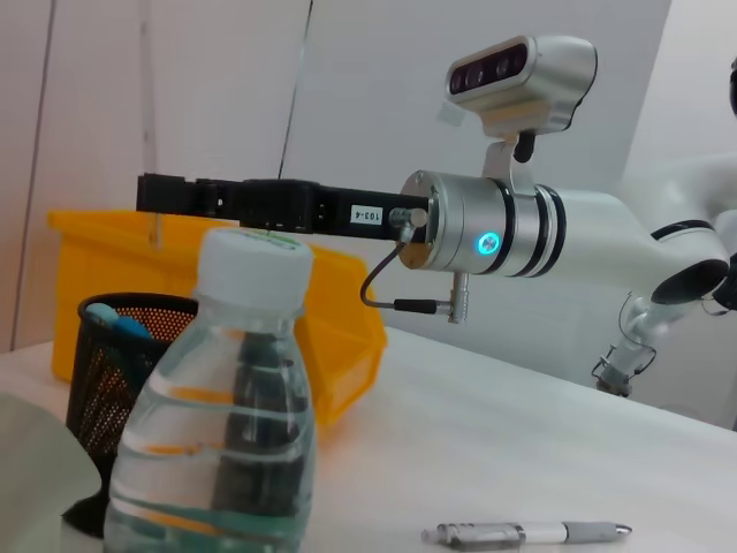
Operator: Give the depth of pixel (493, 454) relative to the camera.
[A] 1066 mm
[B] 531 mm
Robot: B
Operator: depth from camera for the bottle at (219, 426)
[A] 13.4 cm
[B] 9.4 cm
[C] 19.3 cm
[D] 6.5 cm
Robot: C
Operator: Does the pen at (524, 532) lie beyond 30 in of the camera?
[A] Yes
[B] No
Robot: B
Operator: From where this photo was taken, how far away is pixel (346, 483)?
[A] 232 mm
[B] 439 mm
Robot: B
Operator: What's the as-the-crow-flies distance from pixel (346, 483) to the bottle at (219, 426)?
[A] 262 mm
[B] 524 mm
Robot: A
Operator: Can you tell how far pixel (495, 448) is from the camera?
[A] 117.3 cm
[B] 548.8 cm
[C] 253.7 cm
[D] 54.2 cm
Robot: D
